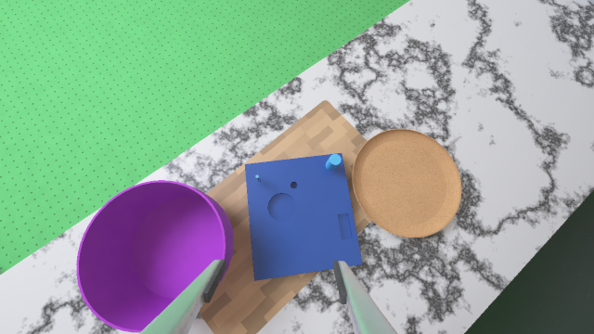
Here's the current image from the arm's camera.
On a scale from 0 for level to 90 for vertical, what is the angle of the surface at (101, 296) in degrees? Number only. 89
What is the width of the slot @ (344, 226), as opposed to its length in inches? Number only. 0.7
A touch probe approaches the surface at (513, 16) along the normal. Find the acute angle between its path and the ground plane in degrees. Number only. 90
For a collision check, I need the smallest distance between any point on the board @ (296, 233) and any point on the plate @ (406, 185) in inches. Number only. 0.3
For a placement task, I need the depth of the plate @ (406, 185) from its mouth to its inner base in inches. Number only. 0.5
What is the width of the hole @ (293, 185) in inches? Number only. 0.5
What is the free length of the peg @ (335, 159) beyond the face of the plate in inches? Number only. 1.6
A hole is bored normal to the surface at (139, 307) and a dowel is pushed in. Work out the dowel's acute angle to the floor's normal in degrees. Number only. 84
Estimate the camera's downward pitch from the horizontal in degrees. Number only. 76
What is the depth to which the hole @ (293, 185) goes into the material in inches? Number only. 0.4
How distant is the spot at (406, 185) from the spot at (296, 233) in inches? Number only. 8.3
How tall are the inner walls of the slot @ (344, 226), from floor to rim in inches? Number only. 0.2
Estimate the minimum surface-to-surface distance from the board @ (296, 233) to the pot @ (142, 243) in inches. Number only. 1.0
